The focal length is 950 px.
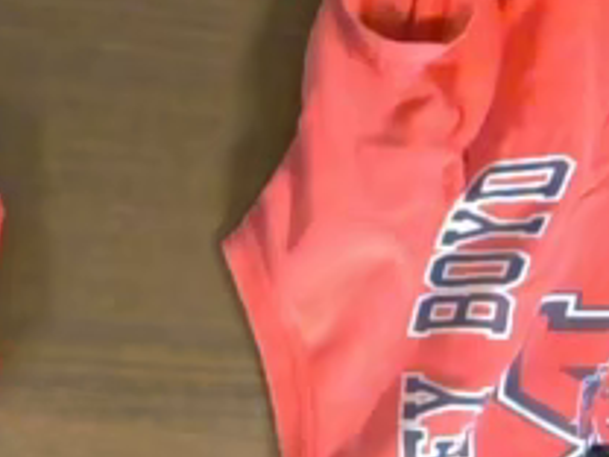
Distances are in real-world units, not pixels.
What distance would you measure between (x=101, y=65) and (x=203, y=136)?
6.1 centimetres

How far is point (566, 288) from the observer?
1.561 ft

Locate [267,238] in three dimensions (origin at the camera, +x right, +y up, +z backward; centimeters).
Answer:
(-1.8, -0.4, -44.4)

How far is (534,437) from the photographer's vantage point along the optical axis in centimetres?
47.1

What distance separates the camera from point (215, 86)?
46.0 centimetres

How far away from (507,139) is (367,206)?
7.0 cm

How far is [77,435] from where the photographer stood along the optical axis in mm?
444

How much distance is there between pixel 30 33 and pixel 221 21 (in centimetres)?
9.4

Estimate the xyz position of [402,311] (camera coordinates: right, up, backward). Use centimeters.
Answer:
(4.2, -3.8, -45.5)

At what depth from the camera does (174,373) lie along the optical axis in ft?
1.48

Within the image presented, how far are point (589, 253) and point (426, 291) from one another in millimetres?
82

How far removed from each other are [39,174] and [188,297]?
0.305 feet

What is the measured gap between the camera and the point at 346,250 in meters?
0.44

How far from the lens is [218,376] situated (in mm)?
454

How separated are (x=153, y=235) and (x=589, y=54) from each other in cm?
21.9

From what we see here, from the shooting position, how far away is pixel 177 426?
45.1cm

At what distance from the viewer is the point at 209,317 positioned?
17.91 inches

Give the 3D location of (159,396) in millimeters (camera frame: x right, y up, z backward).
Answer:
(-69, -79, -450)
